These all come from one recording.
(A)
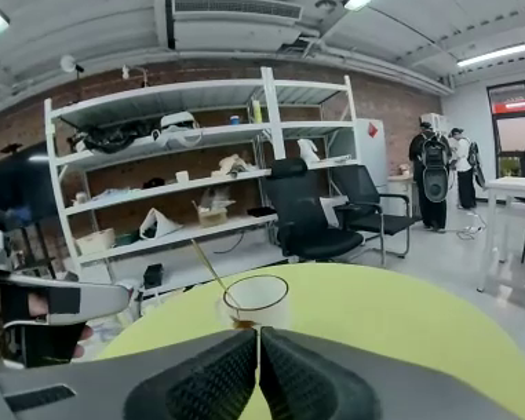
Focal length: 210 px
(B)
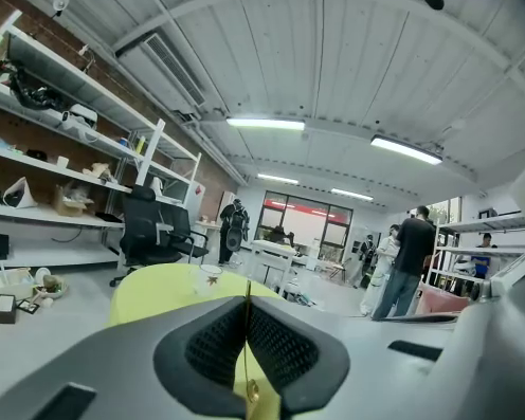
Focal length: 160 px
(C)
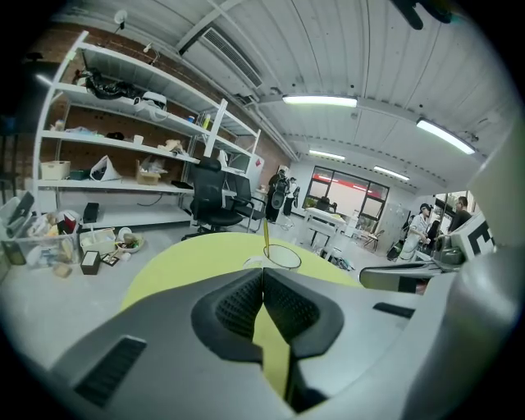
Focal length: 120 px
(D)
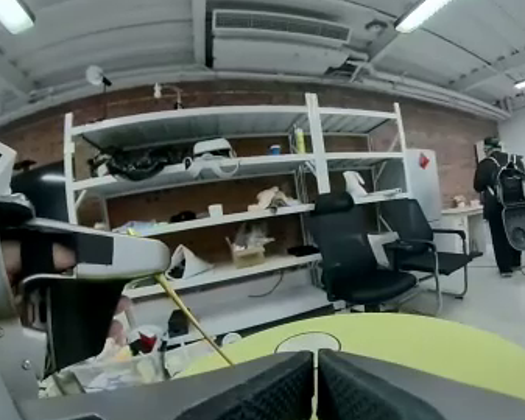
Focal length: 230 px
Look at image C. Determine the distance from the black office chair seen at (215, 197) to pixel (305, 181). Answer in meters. 5.56 m
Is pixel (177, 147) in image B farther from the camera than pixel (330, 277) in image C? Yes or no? yes
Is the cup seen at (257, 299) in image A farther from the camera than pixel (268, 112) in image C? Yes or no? no
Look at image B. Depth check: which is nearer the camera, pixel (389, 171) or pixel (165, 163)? pixel (165, 163)
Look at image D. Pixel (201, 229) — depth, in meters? 2.83 m
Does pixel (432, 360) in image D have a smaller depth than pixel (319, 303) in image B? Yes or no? yes
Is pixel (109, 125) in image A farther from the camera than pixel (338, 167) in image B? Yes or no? no
